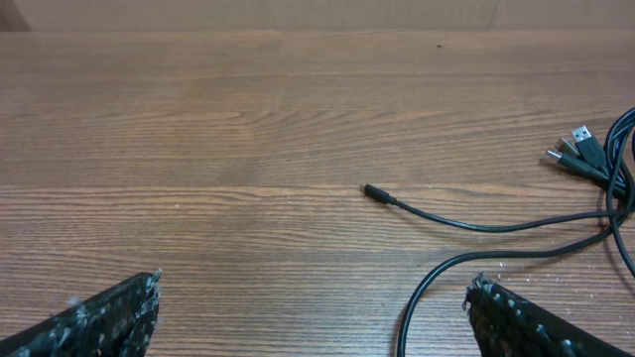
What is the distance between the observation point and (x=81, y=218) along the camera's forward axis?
11.07 inches

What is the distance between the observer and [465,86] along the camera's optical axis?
1.401ft

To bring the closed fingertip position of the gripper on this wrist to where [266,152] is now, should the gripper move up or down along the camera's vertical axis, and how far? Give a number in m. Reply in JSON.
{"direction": "up", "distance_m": 0.062}

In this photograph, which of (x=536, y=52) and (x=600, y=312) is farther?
(x=536, y=52)

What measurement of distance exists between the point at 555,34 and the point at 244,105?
53.9 cm

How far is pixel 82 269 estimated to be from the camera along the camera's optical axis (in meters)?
0.247

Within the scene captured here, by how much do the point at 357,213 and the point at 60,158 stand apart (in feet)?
1.036

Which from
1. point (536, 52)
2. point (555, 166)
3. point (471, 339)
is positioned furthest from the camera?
point (536, 52)

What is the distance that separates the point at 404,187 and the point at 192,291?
19.9 cm

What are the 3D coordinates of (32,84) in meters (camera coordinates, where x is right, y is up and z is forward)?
(-0.398, 0.131, 0.443)

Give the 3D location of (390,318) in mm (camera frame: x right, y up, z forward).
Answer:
(49, -96, 220)

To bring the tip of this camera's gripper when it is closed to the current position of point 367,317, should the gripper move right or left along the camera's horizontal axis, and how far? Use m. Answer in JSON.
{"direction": "right", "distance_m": 0.035}

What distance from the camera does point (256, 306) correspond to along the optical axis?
0.226m

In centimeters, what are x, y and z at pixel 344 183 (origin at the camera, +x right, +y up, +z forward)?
(2.5, -0.4, 30.7)

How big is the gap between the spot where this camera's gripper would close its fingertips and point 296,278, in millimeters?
152

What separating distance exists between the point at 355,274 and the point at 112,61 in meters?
0.491

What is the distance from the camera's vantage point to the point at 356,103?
40.1 centimetres

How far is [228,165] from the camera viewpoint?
0.327 metres

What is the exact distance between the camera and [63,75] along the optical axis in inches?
18.11

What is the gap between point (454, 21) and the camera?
1.838 ft

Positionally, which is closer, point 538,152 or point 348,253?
point 348,253

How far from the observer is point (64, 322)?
6.4 cm

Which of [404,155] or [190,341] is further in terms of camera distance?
[404,155]

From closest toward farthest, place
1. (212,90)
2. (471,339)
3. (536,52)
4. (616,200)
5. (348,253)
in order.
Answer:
1. (471,339)
2. (348,253)
3. (616,200)
4. (212,90)
5. (536,52)

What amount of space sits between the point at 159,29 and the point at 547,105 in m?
0.619

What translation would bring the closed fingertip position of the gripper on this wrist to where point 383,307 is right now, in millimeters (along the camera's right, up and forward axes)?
(46, -56, 130)

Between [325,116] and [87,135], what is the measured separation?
27.3 cm
